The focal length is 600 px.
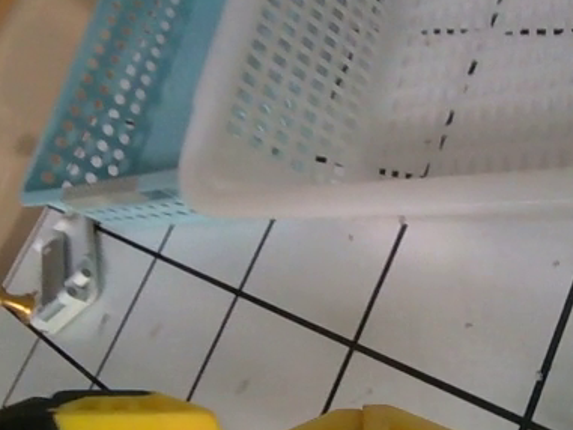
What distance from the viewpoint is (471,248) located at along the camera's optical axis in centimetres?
29.4

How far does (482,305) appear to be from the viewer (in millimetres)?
278

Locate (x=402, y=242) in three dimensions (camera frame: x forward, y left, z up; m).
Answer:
(0.322, -0.064, -0.015)

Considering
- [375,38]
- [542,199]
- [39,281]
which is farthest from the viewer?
[39,281]

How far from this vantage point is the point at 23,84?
64.7 cm

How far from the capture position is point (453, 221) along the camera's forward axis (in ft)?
1.004

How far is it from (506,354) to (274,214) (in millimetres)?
124

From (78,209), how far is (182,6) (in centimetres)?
23.2

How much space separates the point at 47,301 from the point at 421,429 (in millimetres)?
457

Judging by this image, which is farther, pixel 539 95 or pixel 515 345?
pixel 539 95

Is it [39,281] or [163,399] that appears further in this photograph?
[39,281]

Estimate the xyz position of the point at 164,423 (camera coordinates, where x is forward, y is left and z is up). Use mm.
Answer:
(237, 47, -82)

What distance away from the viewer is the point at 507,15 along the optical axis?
0.336 metres

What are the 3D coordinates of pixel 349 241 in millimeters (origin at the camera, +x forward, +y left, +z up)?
(347, -37, -15)

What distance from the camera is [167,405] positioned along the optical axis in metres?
0.245

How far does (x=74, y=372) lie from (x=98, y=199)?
0.516 feet

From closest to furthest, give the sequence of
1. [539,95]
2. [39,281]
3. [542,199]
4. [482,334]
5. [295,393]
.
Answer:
[542,199] → [482,334] → [539,95] → [295,393] → [39,281]

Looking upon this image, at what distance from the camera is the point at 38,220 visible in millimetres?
615

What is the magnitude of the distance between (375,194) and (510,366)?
0.372 feet

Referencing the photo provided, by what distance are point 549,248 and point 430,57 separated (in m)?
0.150

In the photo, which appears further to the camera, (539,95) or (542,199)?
(539,95)

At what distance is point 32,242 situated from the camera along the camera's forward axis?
1.974ft

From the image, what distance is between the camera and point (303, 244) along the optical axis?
1.212 feet
